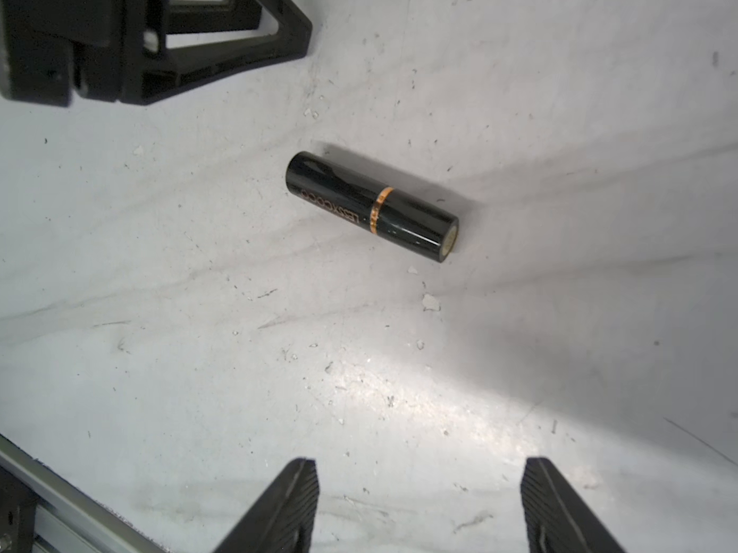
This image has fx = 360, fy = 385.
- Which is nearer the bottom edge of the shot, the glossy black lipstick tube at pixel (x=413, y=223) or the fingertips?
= the fingertips
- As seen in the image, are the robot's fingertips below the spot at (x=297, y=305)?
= yes
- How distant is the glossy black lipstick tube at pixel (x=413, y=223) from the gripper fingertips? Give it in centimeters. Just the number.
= 8.2
